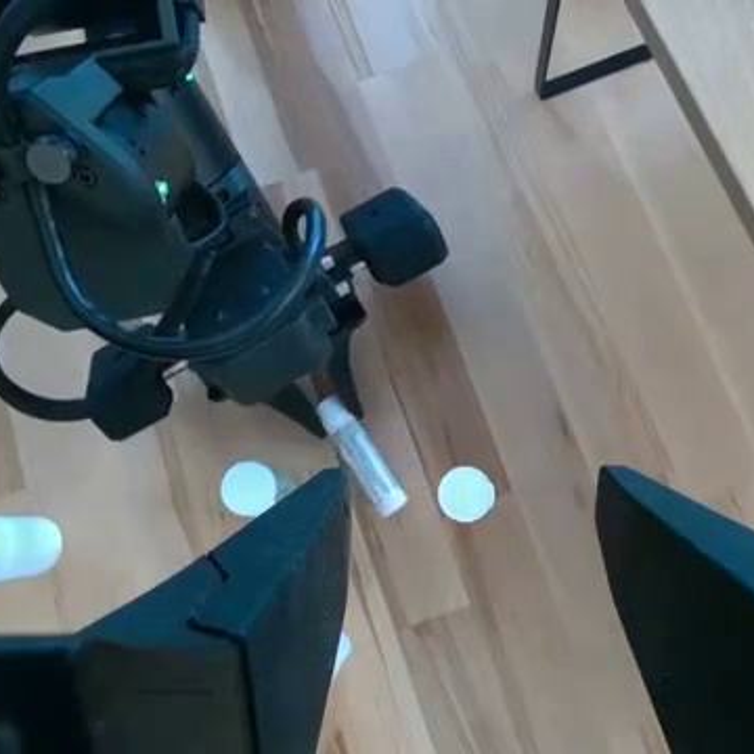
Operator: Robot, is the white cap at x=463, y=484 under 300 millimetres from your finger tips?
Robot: yes
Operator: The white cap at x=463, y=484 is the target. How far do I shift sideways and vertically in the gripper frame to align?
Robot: 10 millimetres right, then 105 millimetres down
